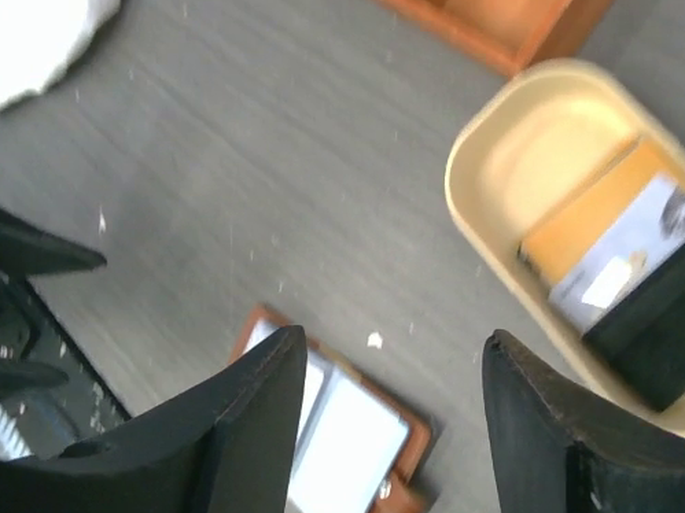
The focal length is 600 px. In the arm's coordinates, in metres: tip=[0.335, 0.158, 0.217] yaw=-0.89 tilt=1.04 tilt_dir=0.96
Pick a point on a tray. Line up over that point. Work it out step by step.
Tray: at (564, 114)
Where the gripper would land: (548, 334)
Error right in the image ≈ 0.016 m
Error up in the image ≈ 0.121 m
Image right, in the arm's axes = (cos(yaw), sin(yaw)) = (cos(-0.89), sin(-0.89)) = (0.629, -0.777)
Image up, in the arm's axes = (-sin(yaw), cos(yaw)) = (0.777, 0.629)
Move = error right × image right + error up × image up = 0.016 × (0.629, -0.777) + 0.121 × (0.777, 0.629) = (0.104, 0.064) m
Goal = tip + move = (0.335, 0.158) + (0.104, 0.064) = (0.439, 0.222) m
Distance to move = √(0.104² + 0.064²) = 0.122 m
Lined up already (within 0.02 m)? 0.122 ≥ 0.02, so no
